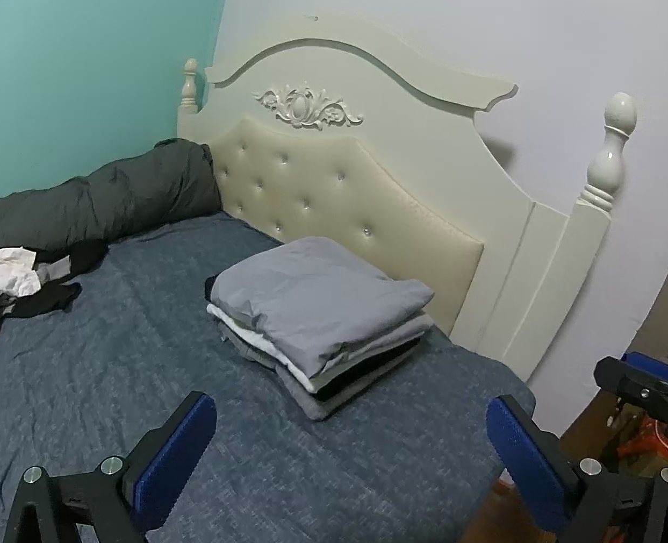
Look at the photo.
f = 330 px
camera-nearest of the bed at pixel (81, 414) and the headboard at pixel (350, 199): The bed
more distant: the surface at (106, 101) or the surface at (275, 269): The surface at (106, 101)
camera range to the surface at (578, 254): 43.2 cm
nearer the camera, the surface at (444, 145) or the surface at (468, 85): The surface at (468, 85)
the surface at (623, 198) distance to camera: 42.0 cm
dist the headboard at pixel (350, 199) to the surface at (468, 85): 35.1 cm
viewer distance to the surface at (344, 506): 33.2 cm
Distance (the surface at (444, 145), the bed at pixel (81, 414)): 77.9 cm
